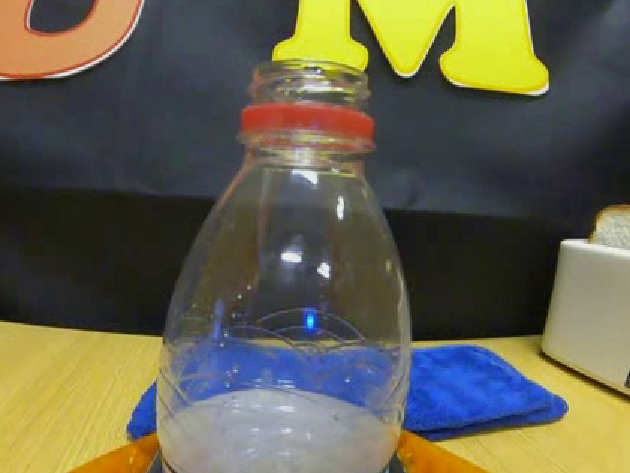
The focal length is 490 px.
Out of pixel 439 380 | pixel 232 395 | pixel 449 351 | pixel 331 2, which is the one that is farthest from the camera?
pixel 331 2

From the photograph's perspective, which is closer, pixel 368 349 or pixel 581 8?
pixel 368 349

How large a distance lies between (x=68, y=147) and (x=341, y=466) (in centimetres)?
49.7

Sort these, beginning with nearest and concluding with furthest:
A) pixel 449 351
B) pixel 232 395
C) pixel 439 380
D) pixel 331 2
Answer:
pixel 232 395, pixel 439 380, pixel 449 351, pixel 331 2

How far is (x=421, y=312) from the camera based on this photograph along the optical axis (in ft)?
1.768

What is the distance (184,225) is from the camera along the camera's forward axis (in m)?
0.490

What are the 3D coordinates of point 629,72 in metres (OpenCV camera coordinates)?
(0.435, -0.254, 0.519)

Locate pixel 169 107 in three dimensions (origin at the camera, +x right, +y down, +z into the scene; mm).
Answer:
(-155, -160, 482)

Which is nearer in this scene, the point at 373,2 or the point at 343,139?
the point at 343,139

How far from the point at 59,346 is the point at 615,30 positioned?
32.45 inches

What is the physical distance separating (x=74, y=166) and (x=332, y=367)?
47.6 cm

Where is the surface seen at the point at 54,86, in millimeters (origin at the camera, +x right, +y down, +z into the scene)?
(-294, -199, 465)

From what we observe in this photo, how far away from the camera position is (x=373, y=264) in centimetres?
10.0

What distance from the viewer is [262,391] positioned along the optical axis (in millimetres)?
90

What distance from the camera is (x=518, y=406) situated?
31.5 centimetres

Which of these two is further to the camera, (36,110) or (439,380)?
(36,110)

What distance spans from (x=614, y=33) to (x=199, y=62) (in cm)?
55.5

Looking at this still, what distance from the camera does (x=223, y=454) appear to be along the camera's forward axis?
3.49 inches

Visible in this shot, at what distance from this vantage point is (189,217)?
49.0 cm

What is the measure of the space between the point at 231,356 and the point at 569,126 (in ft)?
1.893

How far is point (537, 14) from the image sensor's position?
1.688ft

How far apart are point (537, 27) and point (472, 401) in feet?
1.683

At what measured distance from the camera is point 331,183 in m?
0.100
